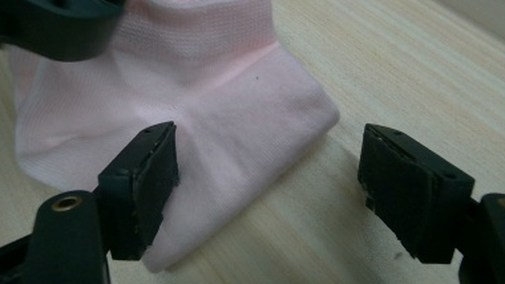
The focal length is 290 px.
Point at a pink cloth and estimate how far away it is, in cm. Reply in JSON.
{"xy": [194, 68], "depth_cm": 11.6}
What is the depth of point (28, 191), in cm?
11.4
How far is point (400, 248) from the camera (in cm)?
9.7
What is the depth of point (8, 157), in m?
0.120
